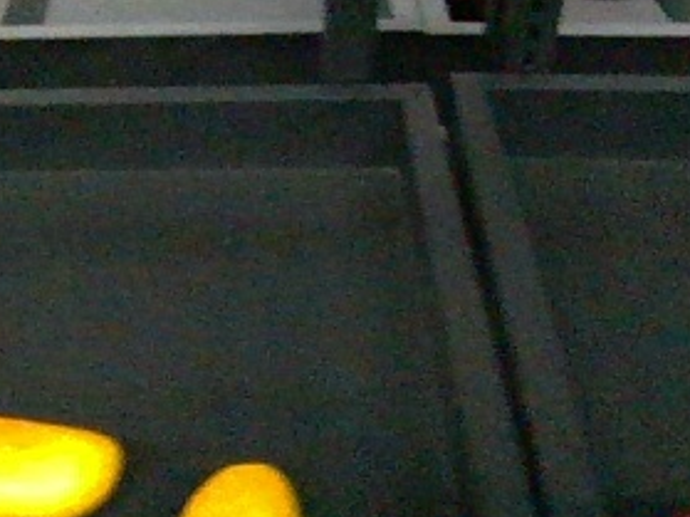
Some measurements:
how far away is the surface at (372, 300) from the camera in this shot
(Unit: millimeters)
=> Looks like 738 millimeters.
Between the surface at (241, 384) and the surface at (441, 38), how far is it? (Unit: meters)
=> I'd say 0.398 meters.
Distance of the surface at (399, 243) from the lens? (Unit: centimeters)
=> Roughly 79.4 centimeters from the viewpoint.
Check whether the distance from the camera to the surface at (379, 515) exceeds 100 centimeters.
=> no
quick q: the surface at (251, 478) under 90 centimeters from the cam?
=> yes
